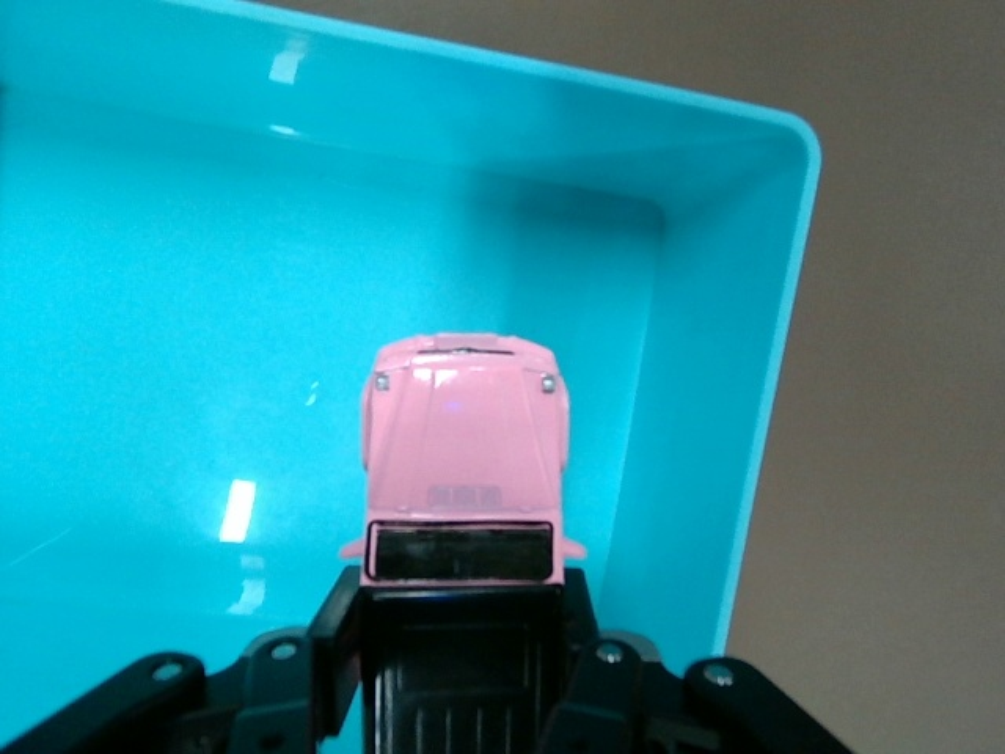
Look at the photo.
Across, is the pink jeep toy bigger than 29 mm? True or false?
true
